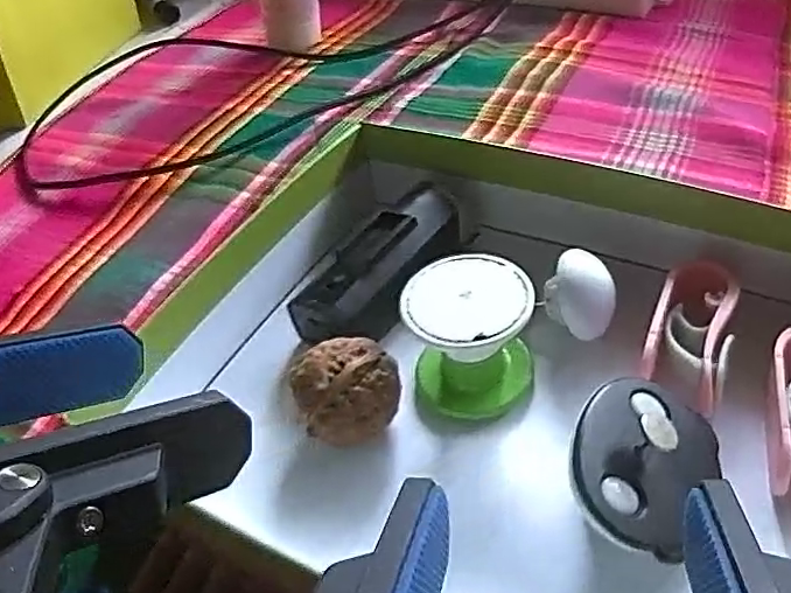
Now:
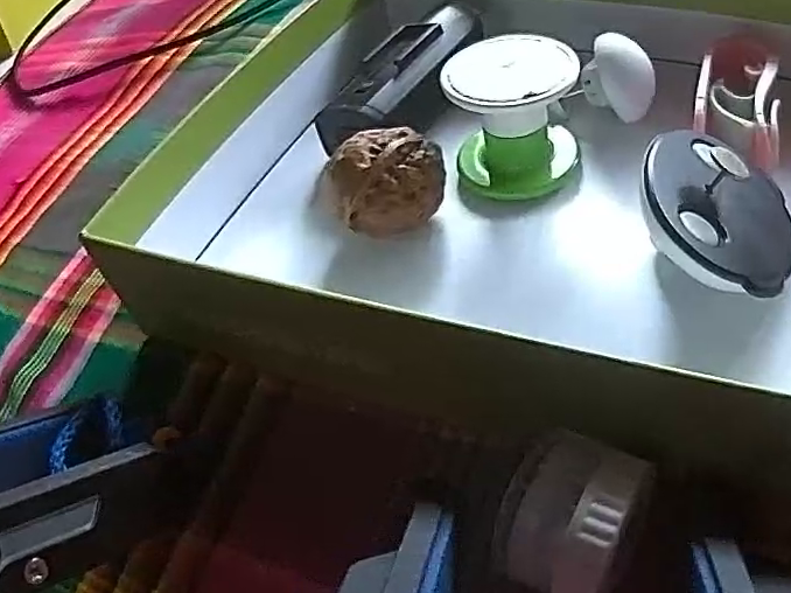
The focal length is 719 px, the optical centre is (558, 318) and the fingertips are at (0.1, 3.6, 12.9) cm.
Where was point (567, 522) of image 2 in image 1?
out of view
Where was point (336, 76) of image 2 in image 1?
[315, 251]
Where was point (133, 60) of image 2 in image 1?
[133, 176]
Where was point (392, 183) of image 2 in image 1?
[346, 405]
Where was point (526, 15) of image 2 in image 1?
[502, 208]
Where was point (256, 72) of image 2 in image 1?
[240, 245]
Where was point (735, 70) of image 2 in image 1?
[695, 297]
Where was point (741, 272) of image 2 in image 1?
[652, 542]
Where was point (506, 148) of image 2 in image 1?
[460, 369]
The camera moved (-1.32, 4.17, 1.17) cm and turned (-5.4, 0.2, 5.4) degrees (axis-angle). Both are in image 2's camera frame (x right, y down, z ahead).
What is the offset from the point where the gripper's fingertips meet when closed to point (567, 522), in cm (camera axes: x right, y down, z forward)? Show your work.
In image 1: out of view, so can't triangulate
Estimated depth ≈ 10.4 cm
Right of the camera = (x - centre x) · depth / focal length = (567 - 558) · 10.4 / 719 = 0.1 cm
Down from the camera = (y - centre y) · depth / focal length = (522 - 318) · 10.4 / 719 = 3.0 cm
From the fingertips = (right, down, depth) - fingertips = (0.1, 3.0, 10.4) - (0.1, 3.6, 12.9) = (0.0, -0.6, -2.5) cm
Is that point where the fingertips would close? maybe
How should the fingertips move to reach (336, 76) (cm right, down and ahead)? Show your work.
In image 1: (315, 251)
Lens distortion: too large to triangulate
Estimated depth ≈ 22.0 cm
Right of the camera ≈ -7.3 cm
Down from the camera ≈ -8.0 cm
From the fingertips = (right, down, depth) - fingertips = (-7.3, -8.0, 22.0) - (0.1, 3.6, 12.9) = (-7.4, -11.6, 9.1) cm
Is that point where the fingertips would close? no
